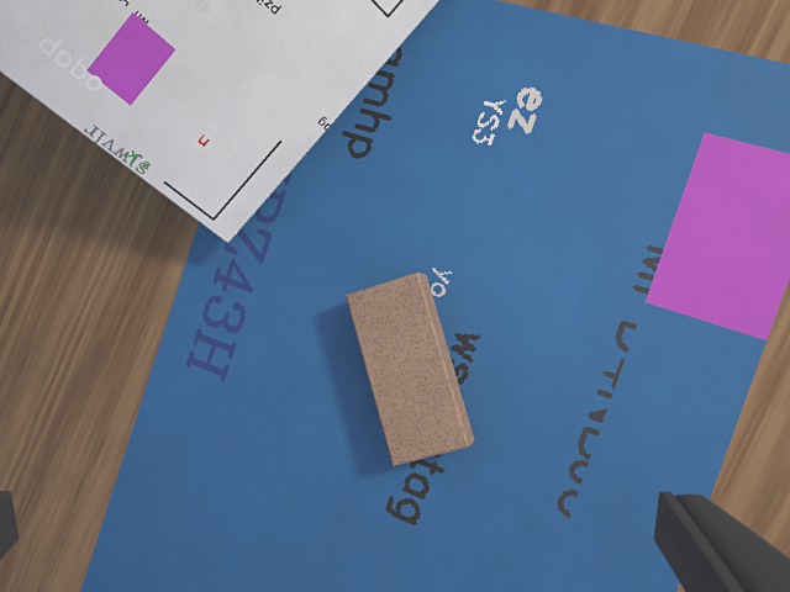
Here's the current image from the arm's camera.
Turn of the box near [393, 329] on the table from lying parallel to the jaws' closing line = 74°
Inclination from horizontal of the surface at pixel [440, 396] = 0°
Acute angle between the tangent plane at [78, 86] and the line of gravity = 54°
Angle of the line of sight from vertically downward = 14°
